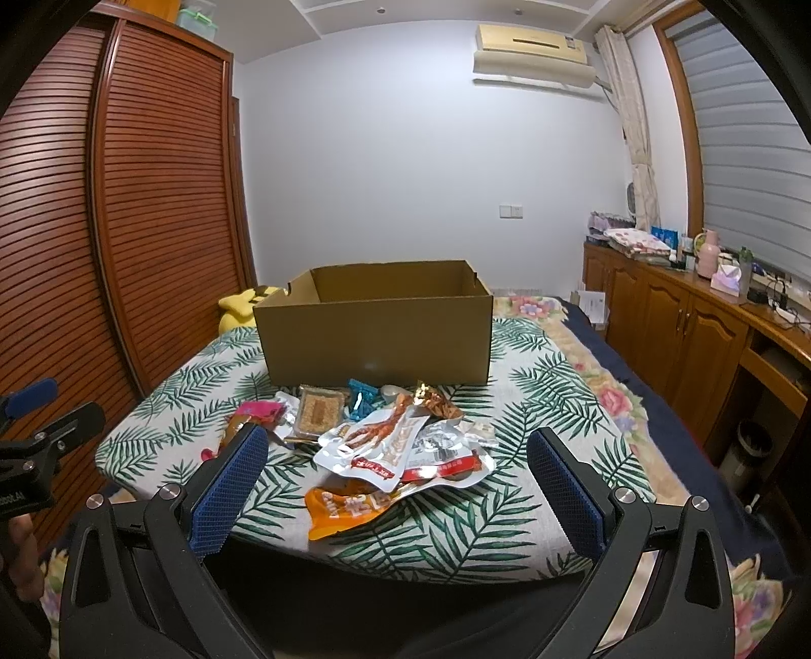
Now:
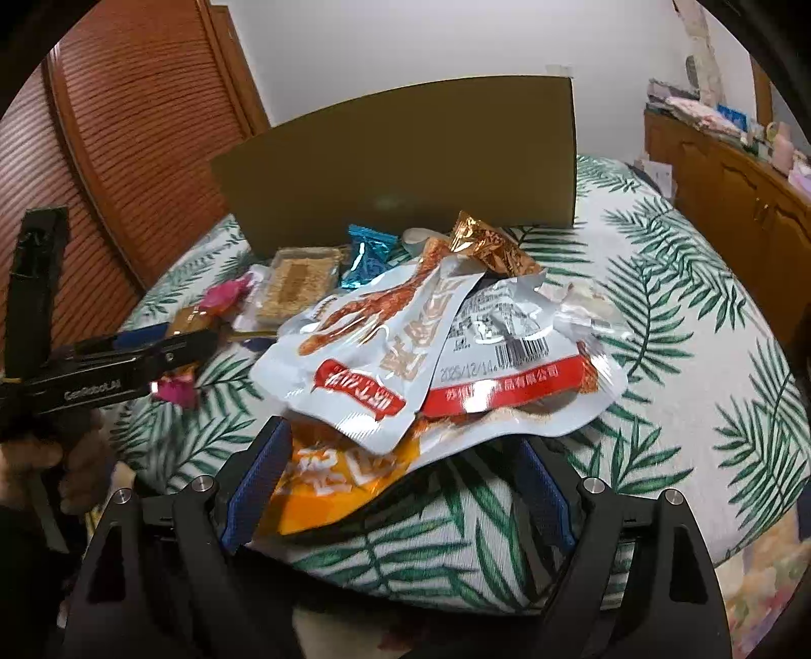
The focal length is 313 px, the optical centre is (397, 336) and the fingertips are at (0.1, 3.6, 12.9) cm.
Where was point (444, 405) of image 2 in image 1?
[412, 476]
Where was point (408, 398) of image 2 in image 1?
[395, 472]
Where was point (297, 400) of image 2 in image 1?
[344, 472]
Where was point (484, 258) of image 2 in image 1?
[430, 408]
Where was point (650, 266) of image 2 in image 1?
[533, 406]
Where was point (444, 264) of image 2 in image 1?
[407, 410]
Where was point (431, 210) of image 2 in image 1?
[396, 371]
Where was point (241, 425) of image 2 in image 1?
[291, 489]
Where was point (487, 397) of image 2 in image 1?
[431, 472]
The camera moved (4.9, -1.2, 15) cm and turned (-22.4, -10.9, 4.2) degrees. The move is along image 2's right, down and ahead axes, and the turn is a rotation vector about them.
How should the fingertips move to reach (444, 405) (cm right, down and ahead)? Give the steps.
In image 1: (412, 476)
Lens distortion: too large to triangulate
Estimated depth ≈ 11.2 cm
Right of the camera = (x - centre x) · depth / focal length = (444 - 397) · 11.2 / 313 = 1.7 cm
Down from the camera = (y - centre y) · depth / focal length = (405 - 336) · 11.2 / 313 = 2.5 cm
Offset = (right, down, depth) - fingertips = (1.7, 2.5, 11.2) - (0.1, 3.6, 12.9) = (1.6, -1.1, -1.7) cm
Between the fingers? maybe
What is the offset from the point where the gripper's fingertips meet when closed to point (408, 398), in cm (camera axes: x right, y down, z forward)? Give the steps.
In image 1: (395, 472)
Lens distortion: too large to triangulate
Estimated depth ≈ 11.4 cm
Right of the camera = (x - centre x) · depth / focal length = (408 - 397) · 11.4 / 313 = 0.4 cm
Down from the camera = (y - centre y) · depth / focal length = (398 - 336) · 11.4 / 313 = 2.3 cm
Offset = (right, down, depth) - fingertips = (0.4, 2.3, 11.4) - (0.1, 3.6, 12.9) = (0.3, -1.3, -1.5) cm
Between the fingers? maybe
